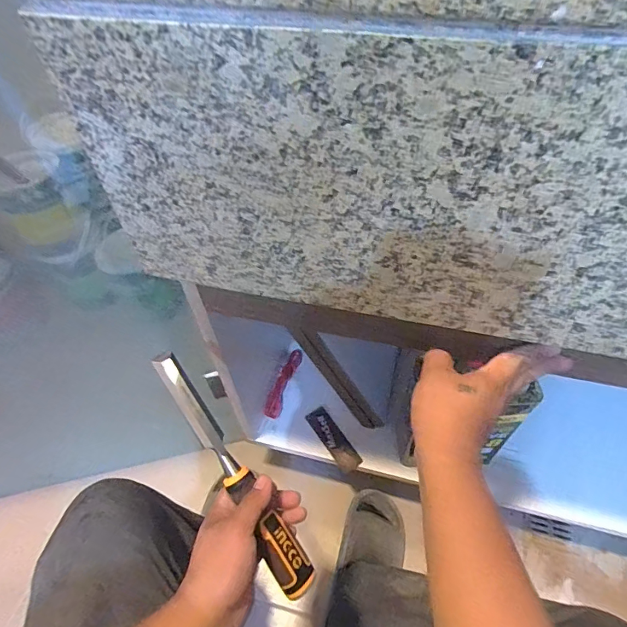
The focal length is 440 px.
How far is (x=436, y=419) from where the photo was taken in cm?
36.0

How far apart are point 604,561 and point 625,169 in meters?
0.912

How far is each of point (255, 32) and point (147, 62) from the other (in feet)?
0.250

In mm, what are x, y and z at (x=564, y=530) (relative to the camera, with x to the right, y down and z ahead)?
(512, 444, 890)

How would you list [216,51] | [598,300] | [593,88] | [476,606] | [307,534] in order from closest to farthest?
[593,88] < [216,51] < [476,606] < [598,300] < [307,534]

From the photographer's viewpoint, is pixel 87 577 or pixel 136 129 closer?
pixel 136 129

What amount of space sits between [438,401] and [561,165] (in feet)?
0.655

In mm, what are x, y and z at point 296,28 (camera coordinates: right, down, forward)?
(-9, -150, 229)

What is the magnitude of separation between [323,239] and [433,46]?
6.05 inches

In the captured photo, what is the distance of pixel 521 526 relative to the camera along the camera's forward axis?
886 millimetres

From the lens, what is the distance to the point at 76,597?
388mm

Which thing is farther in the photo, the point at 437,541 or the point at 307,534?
the point at 307,534

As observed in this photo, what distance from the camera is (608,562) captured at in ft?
2.766

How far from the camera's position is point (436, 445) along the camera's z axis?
0.352m

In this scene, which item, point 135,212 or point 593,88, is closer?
point 593,88

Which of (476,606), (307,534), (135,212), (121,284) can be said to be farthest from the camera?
(121,284)

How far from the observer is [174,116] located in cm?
29.1

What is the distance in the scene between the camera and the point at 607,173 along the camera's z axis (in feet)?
0.804

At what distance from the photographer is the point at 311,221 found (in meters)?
0.331

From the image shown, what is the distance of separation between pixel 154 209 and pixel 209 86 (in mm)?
130

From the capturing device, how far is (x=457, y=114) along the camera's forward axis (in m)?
0.241

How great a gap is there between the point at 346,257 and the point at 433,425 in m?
0.156

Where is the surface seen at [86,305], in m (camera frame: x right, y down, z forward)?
(-0.654, -0.023, 1.256)
